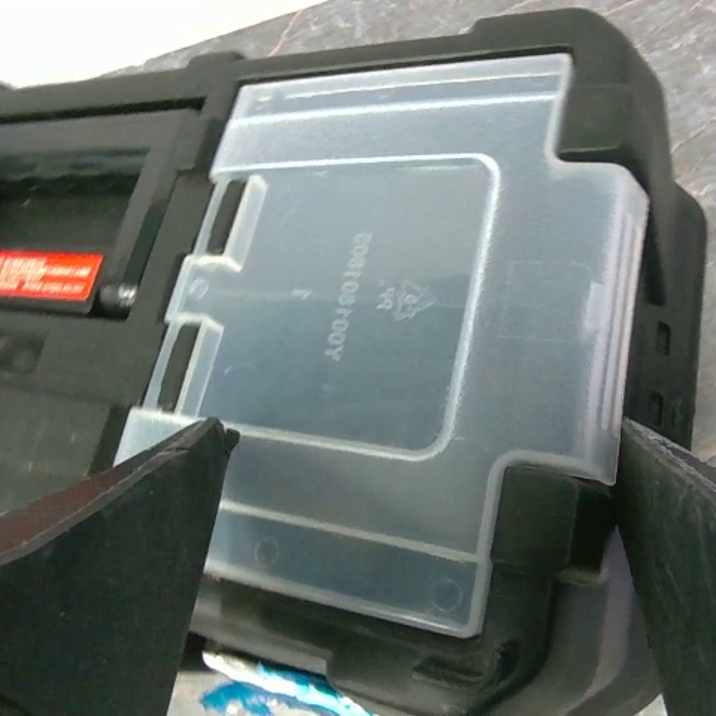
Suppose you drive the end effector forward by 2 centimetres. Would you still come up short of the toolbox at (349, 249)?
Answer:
yes
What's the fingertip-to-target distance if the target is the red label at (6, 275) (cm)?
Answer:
15.2 centimetres
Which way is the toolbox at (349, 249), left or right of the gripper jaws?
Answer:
left
